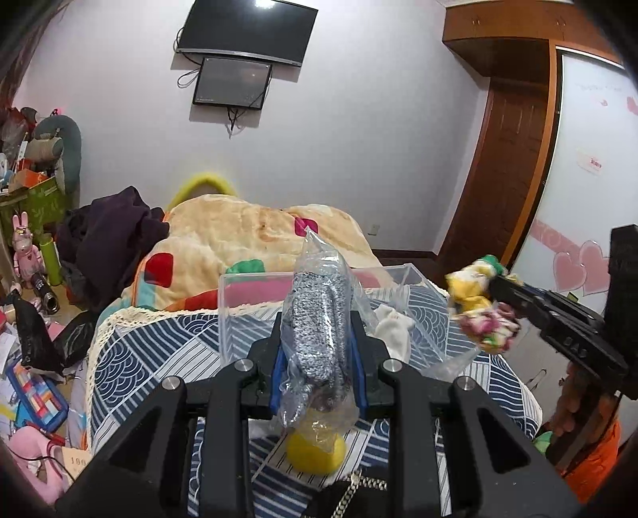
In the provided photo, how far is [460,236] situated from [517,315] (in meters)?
2.307

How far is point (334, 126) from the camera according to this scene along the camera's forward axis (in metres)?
1.431

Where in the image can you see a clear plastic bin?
[240,314]

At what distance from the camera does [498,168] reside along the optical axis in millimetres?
1627

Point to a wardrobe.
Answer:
(589, 179)

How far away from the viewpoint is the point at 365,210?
1.865 meters

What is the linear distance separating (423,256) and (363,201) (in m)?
1.020

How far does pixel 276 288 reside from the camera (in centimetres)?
28.3

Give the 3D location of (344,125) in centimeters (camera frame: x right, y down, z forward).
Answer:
(16.8, -87.7, 144.8)

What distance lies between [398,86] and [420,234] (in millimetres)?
1392

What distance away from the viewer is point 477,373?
0.259m

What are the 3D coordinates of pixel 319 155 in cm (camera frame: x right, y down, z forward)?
(0.4, -66.9, 150.7)

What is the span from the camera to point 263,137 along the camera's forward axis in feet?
4.328

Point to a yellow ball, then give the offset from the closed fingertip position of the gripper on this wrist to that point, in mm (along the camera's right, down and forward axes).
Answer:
(315, 454), offset (-3, 114, 11)

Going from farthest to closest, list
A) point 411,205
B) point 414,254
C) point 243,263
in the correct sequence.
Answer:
point 414,254
point 411,205
point 243,263

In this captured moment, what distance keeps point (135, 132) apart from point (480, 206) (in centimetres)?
268.8

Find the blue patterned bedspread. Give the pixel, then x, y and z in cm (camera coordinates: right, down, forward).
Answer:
(159, 358), at (-18.1, 11.4, 21.8)

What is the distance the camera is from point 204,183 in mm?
1306

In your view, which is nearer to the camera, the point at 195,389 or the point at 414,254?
the point at 195,389

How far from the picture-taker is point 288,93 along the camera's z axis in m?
1.218

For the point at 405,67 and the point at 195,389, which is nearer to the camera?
the point at 195,389
